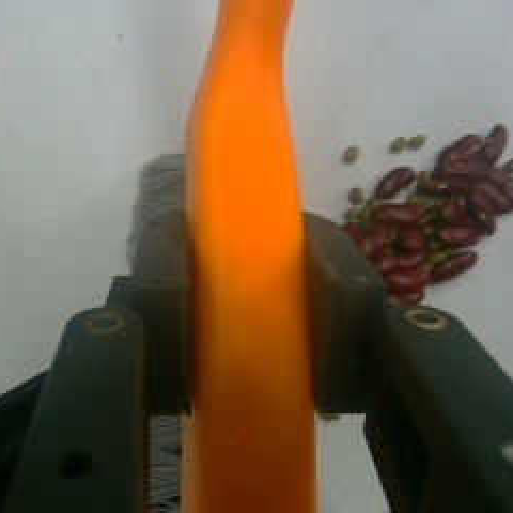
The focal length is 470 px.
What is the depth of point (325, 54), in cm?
17.3
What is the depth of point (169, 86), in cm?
17.1
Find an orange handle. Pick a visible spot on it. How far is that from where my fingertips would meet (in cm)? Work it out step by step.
Where the fingertips would meet: pixel (239, 283), depth ≈ 11.2 cm
Orange handle: pixel (249, 428), depth ≈ 8.1 cm
Ahead = object depth − fingertip depth = 8.1 − 11.2 = -3.1 cm
Right of the fingertips ≈ -0.1 cm
Down from the fingertips ≈ 2.3 cm
Distance = √(ahead² + right² + down²) = √((-3.1)² + (-0.1)² + 2.3²) = 3.9 cm
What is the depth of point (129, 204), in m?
0.159
